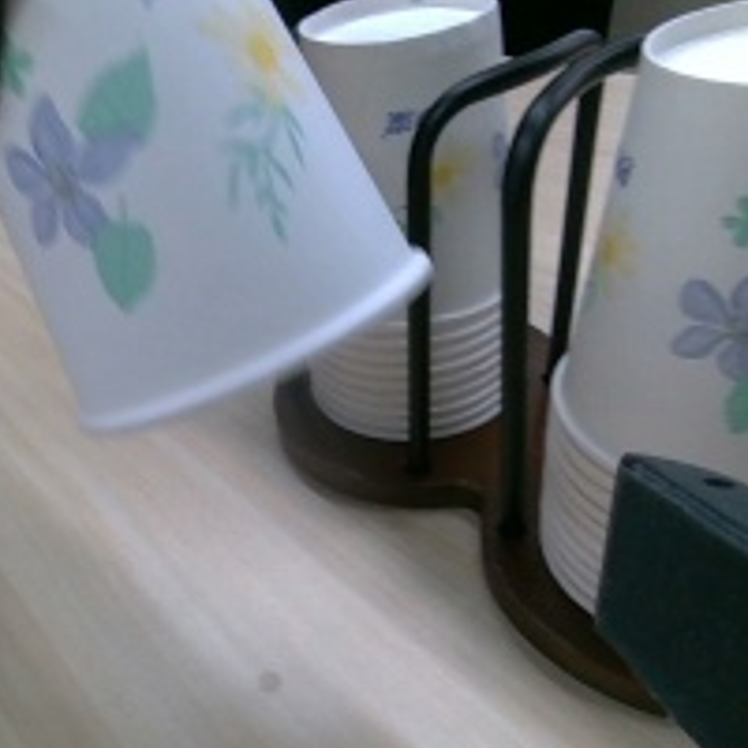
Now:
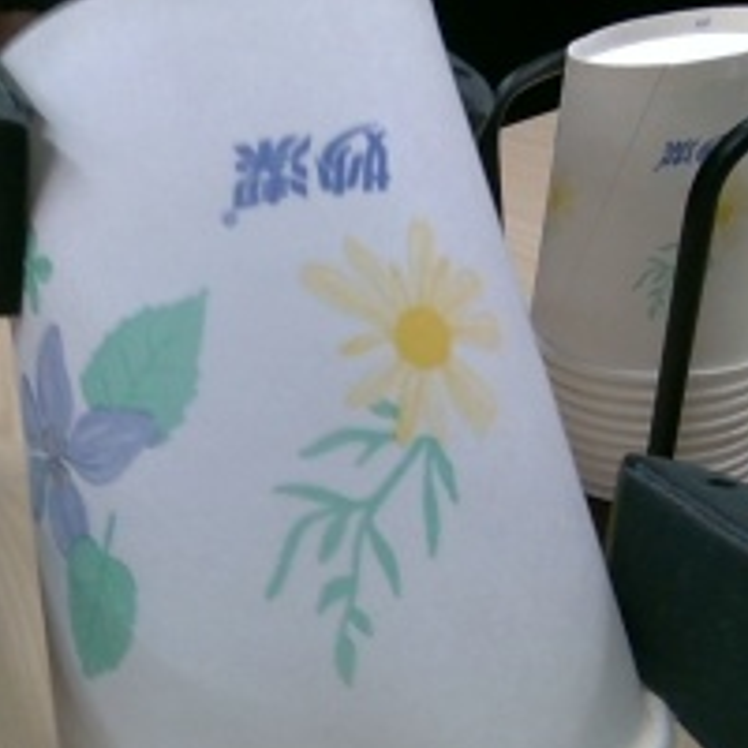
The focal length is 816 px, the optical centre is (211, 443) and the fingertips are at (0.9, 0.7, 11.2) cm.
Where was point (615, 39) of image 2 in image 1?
[341, 16]
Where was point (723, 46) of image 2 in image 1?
[425, 24]
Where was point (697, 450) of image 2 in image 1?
[448, 388]
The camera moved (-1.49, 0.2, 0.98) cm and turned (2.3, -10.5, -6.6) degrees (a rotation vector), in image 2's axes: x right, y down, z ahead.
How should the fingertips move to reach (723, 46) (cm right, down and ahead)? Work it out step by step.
Same point in image 1: (425, 24)
Lens distortion: small
Without the rotation = (425, 24) rotated by (-2.3, 10.5, 6.6) degrees = (638, 73)
Disparity in x = 638 - 723 = -85 px
Pixels from centre = 638 - 211 = 427 px
Depth = (focal length * move right - pixels from centre * move ahead) / disparity = (816 * (-1.49) - 427 * 0.98) / (-85) = (-1215.84 - 418.46) / (-85) = -1634.3 / (-85) = 19.2 cm
Right of the camera ≈ 12.2 cm
Down from the camera ≈ -9.5 cm
Offset = (right, down, depth) - fingertips = (12.2, -9.5, 19.2) - (0.9, 0.7, 11.2) = (11.3, -10.2, 8.0) cm
If I closed now, would that point be between the fingertips? no
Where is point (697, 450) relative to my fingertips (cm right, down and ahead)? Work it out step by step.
Same point in image 1: (448, 388)
Lens distortion: small
Without the rotation = (448, 388) rotated by (-2.3, 10.5, 6.6) degrees = (624, 457)
Disparity in x = 624 - 697 = -73 px
Pixels from centre = 624 - 211 = 413 px
Depth = (focal length * move right - pixels from centre * move ahead) / disparity = (816 * (-1.49) - 413 * 0.98) / (-73) = (-1215.84 - 404.74) / (-73) = -1620.58 / (-73) = 22.2 cm
Right of the camera = (x - centre x) * depth / focal length = (697 - 211) * 22.2 / 816 = 13.2 cm
Down from the camera = (y - centre y) * depth / focal length = (450 - 443) * 22.2 / 816 = 0.2 cm
Offset = (right, down, depth) - fingertips = (13.2, 0.2, 22.2) - (0.9, 0.7, 11.2) = (12.3, -0.5, 11.0) cm
If I closed now, would that point be between the fingertips? no
